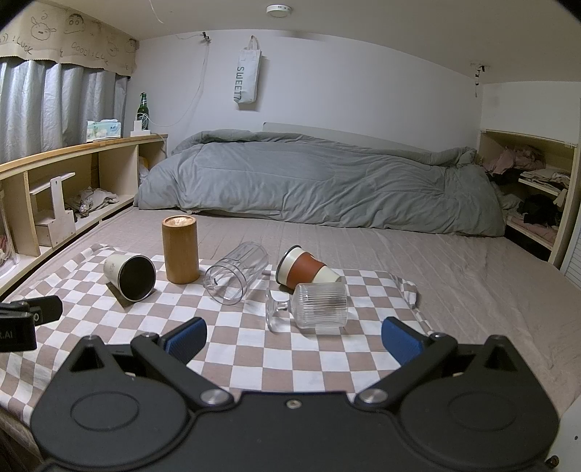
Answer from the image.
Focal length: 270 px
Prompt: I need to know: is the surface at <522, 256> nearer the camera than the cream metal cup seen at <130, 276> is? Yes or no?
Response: No

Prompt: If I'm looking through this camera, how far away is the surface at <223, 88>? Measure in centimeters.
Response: Estimated at 122.4 cm.

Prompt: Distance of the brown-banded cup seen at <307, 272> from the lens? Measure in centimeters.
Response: It's about 46.8 cm away.

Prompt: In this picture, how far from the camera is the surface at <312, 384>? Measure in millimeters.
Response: Maybe 314 mm.

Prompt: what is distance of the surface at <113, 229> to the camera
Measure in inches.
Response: It's 31.2 in away.

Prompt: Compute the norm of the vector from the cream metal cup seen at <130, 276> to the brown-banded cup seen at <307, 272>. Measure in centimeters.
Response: Straight line: 31.8 cm.

